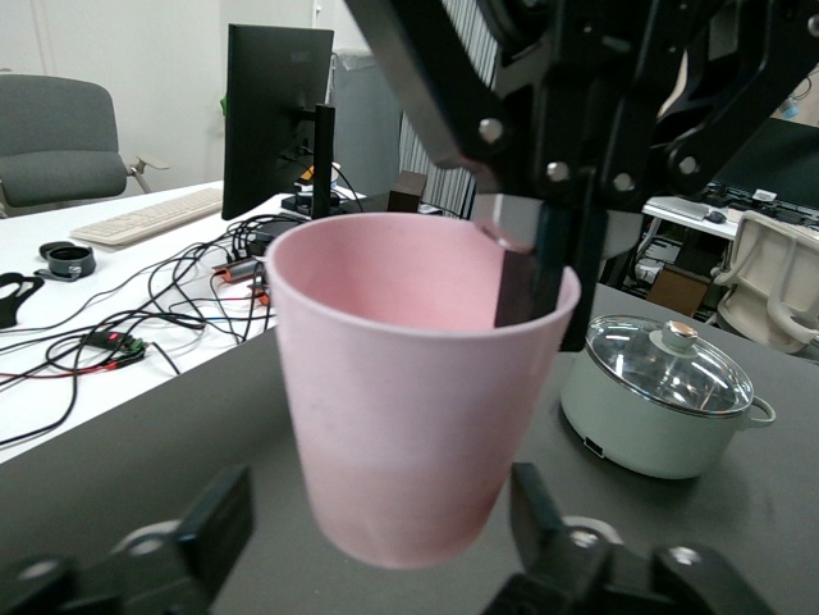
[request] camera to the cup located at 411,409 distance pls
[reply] 0.114 metres from the camera.
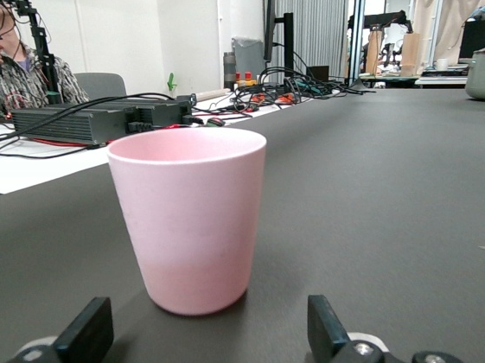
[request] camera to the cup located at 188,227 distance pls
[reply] 0.137 metres from the camera.
